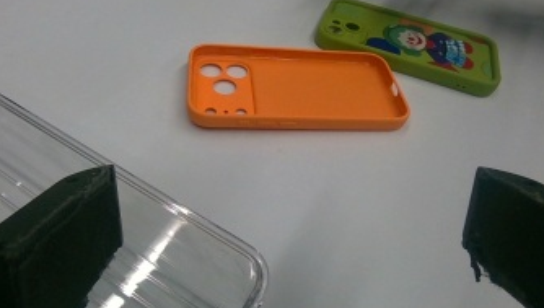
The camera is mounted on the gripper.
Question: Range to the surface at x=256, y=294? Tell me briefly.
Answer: The distance from the camera to the surface at x=256, y=294 is 16.4 centimeters.

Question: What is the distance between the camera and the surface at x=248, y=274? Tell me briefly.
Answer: The distance from the camera to the surface at x=248, y=274 is 17.0 centimeters.

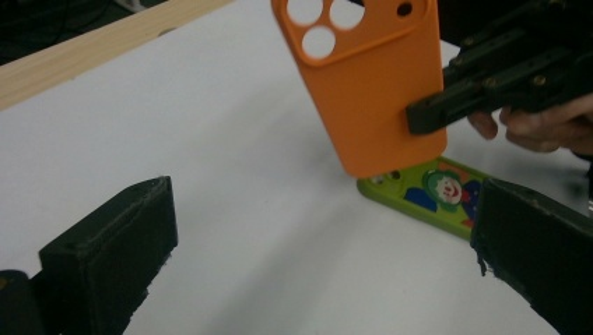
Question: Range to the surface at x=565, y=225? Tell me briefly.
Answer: The distance from the camera to the surface at x=565, y=225 is 6.4 centimeters.

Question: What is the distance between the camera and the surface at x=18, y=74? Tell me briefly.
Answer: The distance from the camera to the surface at x=18, y=74 is 33.2 centimeters.

